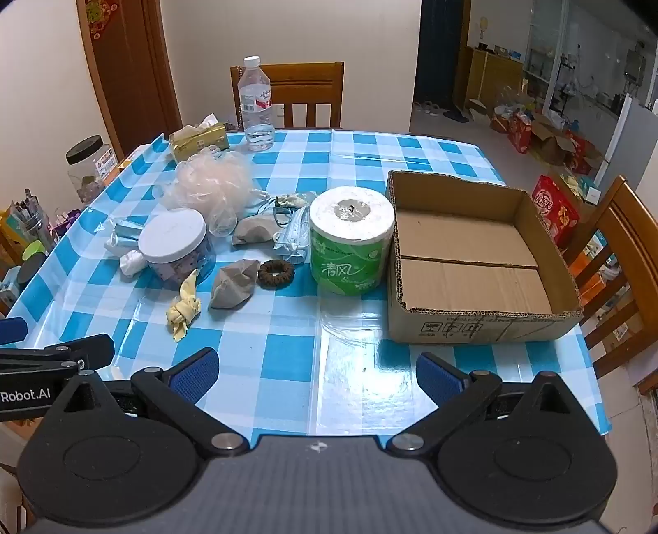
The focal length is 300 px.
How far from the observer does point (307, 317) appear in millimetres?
371

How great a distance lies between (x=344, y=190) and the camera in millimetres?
371

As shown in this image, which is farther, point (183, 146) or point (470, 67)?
point (470, 67)

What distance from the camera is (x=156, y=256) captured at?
346 mm

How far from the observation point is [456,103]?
3.22m

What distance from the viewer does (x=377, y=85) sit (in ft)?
6.05

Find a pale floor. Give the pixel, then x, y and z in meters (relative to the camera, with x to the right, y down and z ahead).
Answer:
(460, 136), at (1.394, -1.434, 2.535)

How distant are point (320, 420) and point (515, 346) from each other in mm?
262

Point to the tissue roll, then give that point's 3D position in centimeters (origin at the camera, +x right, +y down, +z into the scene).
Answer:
[350,242], at (3.3, -4.1, 31.8)

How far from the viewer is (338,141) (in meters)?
0.68

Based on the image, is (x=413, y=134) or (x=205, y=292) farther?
(x=413, y=134)

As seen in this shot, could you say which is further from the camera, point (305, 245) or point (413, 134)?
point (413, 134)

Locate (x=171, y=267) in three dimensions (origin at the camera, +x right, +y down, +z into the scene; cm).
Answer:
(-19.0, -1.9, 36.4)

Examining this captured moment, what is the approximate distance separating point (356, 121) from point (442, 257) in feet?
6.73

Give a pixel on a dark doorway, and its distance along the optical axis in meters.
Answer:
(435, 57), 2.898 meters

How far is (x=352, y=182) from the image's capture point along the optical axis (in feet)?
1.83

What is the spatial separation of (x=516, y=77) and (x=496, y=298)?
4.02m

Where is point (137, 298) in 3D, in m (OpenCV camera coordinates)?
(-0.265, 0.024, 0.391)

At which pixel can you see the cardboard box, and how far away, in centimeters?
[472, 324], 29.6 centimeters

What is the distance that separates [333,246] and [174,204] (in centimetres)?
25.1

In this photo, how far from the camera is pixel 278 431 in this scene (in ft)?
0.93

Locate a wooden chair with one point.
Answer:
(306, 93)
